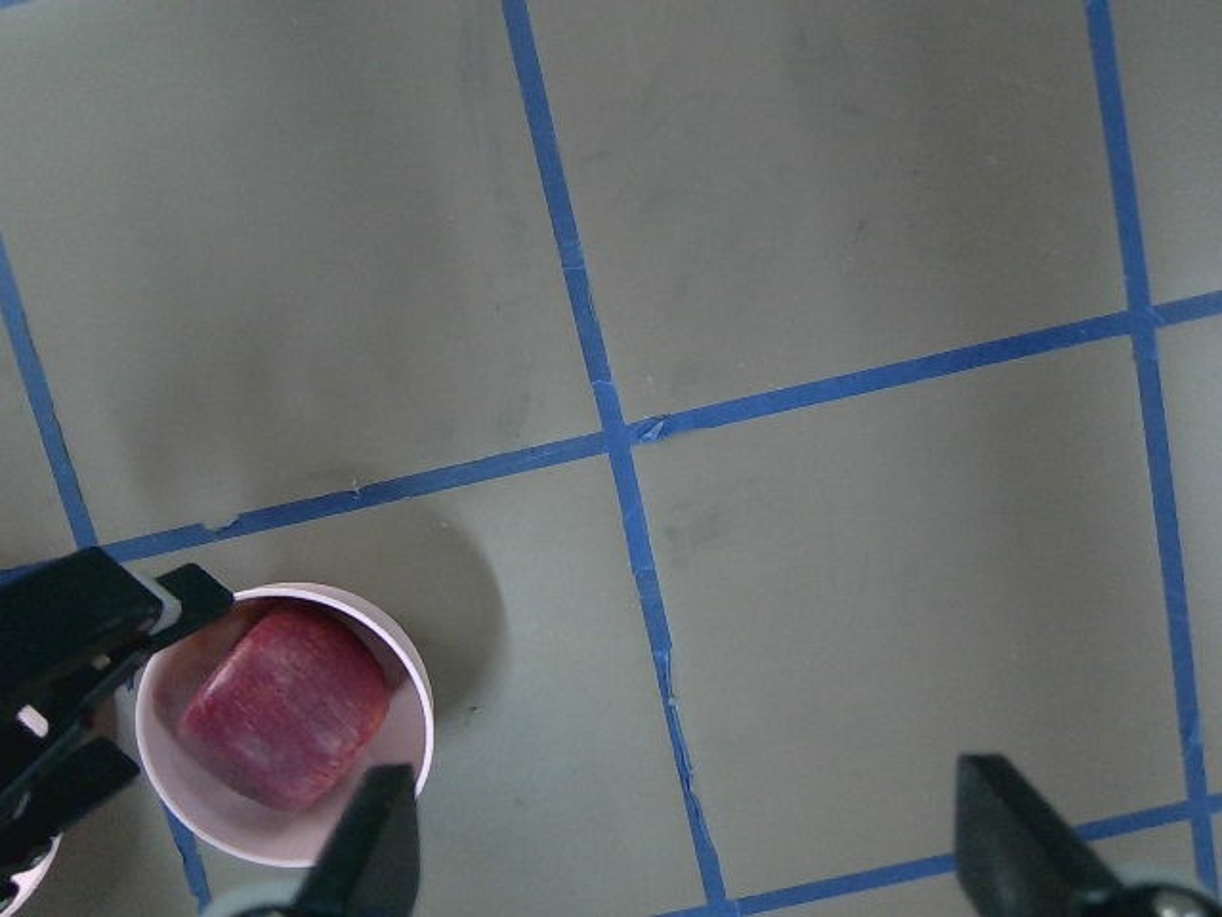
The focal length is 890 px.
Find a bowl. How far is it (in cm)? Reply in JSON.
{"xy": [264, 835], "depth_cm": 36.7}
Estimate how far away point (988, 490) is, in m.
0.396
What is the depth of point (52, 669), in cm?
23.8
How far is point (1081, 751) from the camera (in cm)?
41.7
